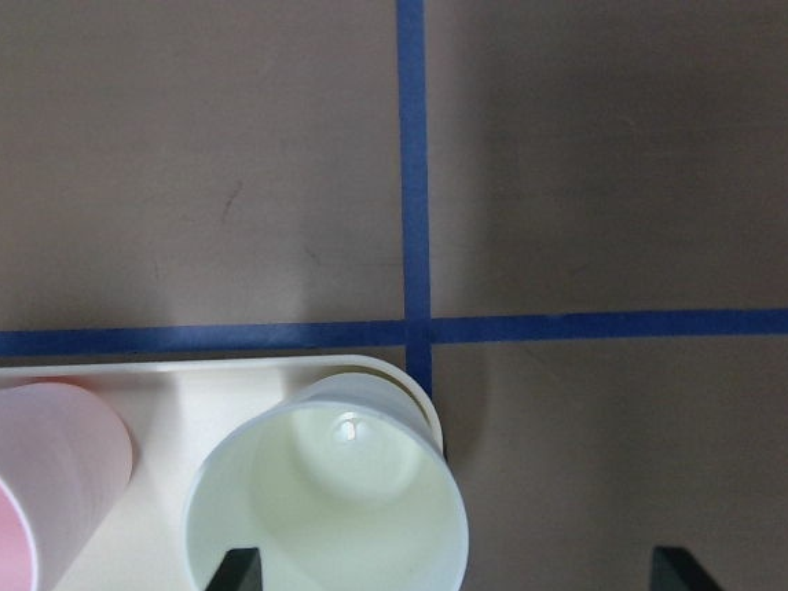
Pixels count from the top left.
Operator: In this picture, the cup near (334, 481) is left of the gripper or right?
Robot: Left
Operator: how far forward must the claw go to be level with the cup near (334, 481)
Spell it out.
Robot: Four inches
